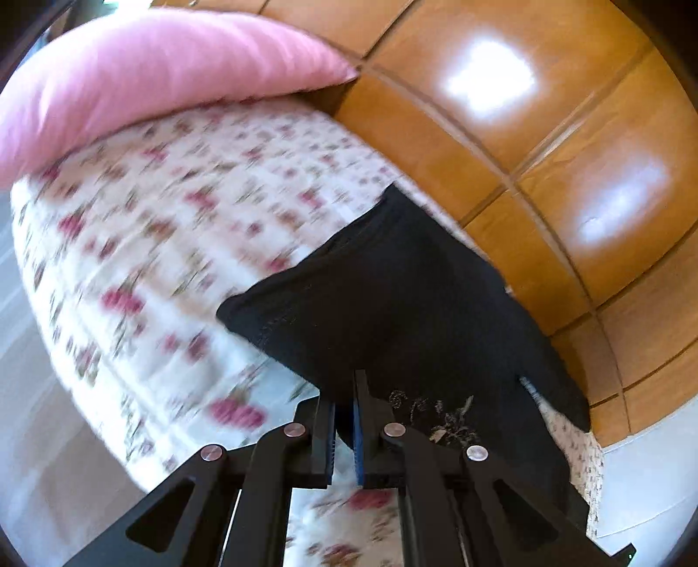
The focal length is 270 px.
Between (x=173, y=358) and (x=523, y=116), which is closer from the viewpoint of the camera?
(x=173, y=358)

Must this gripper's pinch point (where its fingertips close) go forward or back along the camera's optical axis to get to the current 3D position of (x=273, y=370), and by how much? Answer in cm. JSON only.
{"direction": "forward", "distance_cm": 2.3}

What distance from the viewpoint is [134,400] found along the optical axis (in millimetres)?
101

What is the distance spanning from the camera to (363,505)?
0.13 m

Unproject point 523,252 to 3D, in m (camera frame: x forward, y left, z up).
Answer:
(0.477, -0.388, 0.106)

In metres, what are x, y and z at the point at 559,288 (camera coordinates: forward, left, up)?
(0.468, -0.495, 0.029)

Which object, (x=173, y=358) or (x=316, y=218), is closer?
(x=173, y=358)

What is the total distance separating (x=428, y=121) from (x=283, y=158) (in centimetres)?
33.2

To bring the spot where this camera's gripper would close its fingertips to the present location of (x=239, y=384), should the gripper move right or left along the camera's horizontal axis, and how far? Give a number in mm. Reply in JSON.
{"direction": "left", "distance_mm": 59}

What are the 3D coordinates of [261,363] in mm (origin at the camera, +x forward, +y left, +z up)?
(152, 49, -37)

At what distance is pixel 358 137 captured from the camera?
50.9cm

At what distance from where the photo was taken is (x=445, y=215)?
475 millimetres

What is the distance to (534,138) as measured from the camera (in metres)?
0.34

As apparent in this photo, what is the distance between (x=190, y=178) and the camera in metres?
0.20

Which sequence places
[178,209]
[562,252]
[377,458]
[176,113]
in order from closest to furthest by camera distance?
[377,458], [178,209], [176,113], [562,252]

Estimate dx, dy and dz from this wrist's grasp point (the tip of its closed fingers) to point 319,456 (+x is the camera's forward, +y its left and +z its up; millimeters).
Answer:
(-62, 7, -10)

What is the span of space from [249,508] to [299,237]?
0.723ft

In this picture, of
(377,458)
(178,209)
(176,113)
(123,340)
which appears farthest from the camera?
(176,113)

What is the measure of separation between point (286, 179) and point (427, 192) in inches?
13.90

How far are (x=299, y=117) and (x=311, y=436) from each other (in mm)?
493

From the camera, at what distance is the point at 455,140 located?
0.43m

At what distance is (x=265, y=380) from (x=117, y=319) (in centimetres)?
9.8

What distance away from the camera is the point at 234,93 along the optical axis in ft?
0.88

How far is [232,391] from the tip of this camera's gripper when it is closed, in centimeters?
6.4

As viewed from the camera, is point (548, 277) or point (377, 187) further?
point (548, 277)

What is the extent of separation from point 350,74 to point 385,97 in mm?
92

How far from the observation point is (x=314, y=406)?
0.313ft
